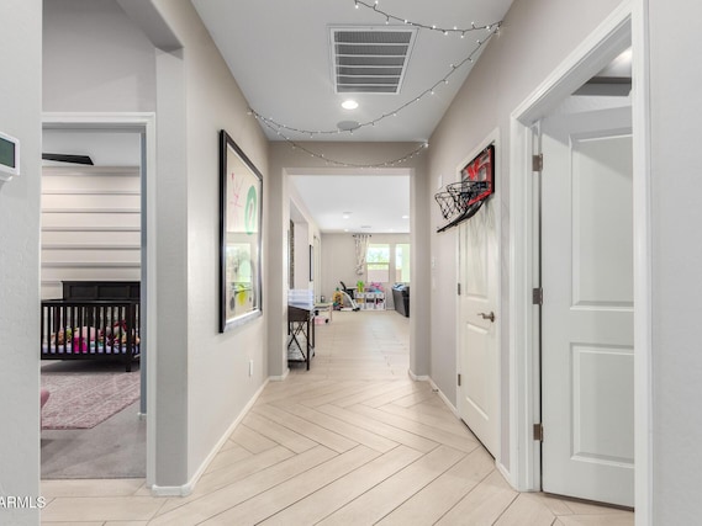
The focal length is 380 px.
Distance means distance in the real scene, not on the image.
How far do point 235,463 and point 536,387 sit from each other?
1.70 metres

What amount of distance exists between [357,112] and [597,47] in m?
2.13

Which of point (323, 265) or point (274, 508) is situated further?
point (323, 265)

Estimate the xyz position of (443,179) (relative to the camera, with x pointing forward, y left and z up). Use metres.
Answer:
(3.27, -0.81, 0.73)

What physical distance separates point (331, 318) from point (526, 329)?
7069mm

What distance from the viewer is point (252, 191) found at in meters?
3.07

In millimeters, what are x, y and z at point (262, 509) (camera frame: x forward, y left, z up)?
(1736, 410, -1139)

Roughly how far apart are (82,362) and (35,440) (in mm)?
4372

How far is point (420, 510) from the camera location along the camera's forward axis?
172 cm

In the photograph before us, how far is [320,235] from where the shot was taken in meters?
12.5

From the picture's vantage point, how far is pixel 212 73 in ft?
7.40

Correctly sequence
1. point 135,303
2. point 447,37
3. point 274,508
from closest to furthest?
1. point 274,508
2. point 447,37
3. point 135,303

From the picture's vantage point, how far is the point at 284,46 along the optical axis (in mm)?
2283

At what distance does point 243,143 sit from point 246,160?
0.18 m

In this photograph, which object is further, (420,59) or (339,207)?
(339,207)

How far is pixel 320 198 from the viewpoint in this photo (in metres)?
7.19

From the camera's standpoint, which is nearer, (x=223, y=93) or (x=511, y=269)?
(x=511, y=269)

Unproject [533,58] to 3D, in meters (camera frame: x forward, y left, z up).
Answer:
(1.73, -0.84, 0.94)

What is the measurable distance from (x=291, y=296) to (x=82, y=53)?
10.8 feet

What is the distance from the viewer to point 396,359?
4.81 metres

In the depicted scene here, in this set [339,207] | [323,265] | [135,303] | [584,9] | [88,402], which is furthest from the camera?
[323,265]

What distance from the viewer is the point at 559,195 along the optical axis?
1831 millimetres

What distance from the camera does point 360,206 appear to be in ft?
25.8
